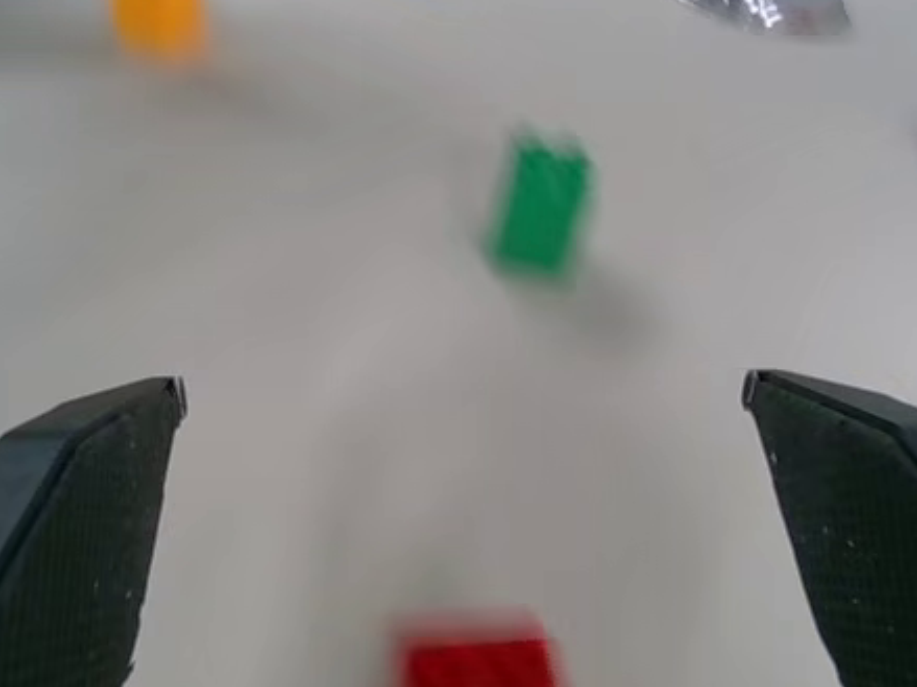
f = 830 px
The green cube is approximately 3.0 cm in width.
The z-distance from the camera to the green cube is 29.1 cm.
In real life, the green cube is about 4.7 cm long.
